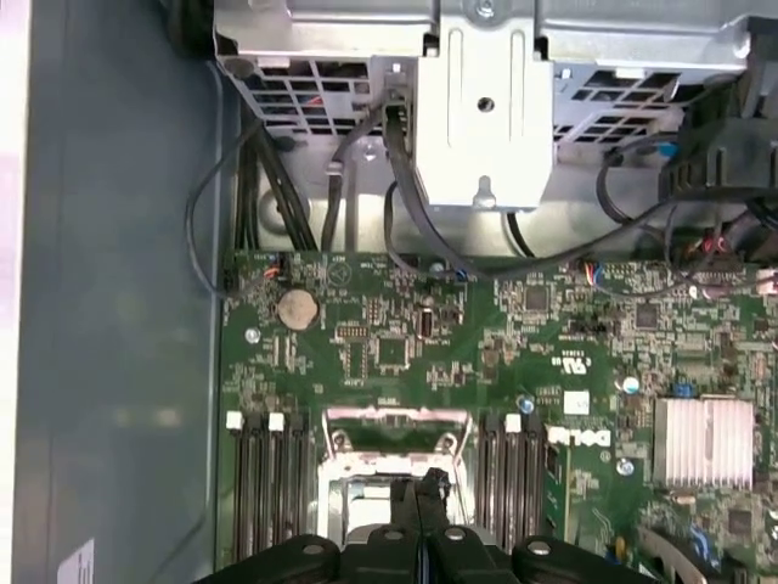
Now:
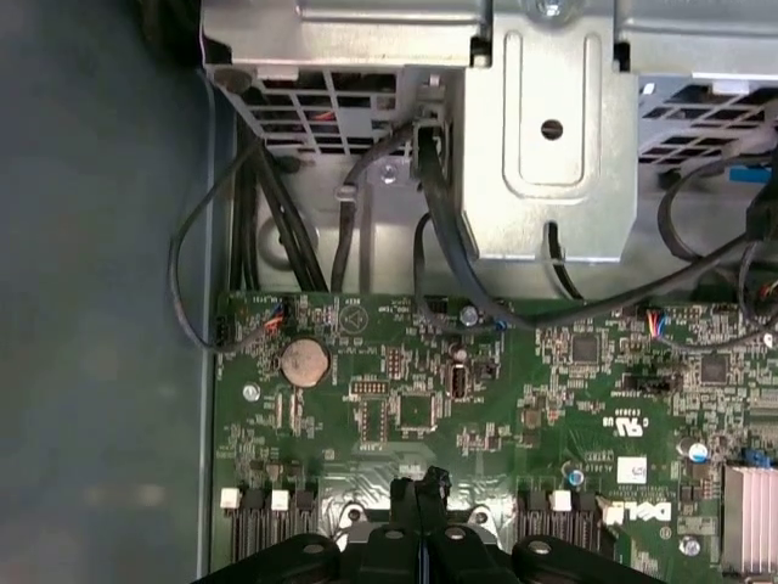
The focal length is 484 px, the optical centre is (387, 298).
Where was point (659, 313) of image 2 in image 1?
[595, 265]
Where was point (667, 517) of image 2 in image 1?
[607, 443]
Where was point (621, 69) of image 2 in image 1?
[542, 58]
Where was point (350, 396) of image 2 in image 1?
[336, 338]
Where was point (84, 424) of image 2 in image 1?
[124, 329]
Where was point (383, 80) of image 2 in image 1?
[358, 69]
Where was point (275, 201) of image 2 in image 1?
[273, 174]
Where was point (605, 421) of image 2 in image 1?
[554, 361]
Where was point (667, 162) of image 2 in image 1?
[607, 140]
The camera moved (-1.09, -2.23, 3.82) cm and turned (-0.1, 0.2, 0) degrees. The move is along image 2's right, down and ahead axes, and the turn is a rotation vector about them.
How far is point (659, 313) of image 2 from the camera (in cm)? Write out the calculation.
In image 1: (595, 265)
Lens distortion: small
With the camera's turn undone = (595, 265) rotated by (0.1, -0.2, 0) degrees = (593, 264)
Shift in x = 593 - 659 = -66 px
Pixels from centre = 593 - 387 = 206 px
Depth = (focal length * move right - pixels from centre * move ahead) / shift = (484 * (-1.09) - 206 * 3.82) / (-66) = (-527.56 - 786.92) / (-66) = -1314.48 / (-66) = 19.9 cm
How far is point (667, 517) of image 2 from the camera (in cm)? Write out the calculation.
In image 1: (607, 443)
Lens distortion: small
With the camera's turn undone = (607, 443) rotated by (0.1, -0.2, 0) degrees = (605, 442)
Shift in y = 442 - 517 = -75 px
Pixels from centre = 442 - 298 = 144 px
Depth = (focal length * move down - pixels from centre * move ahead) / shift = (484 * (-2.23) - 144 * 3.82) / (-75) = (-1079.32 - 550.08) / (-75) = -1629.4 / (-75) = 21.7 cm
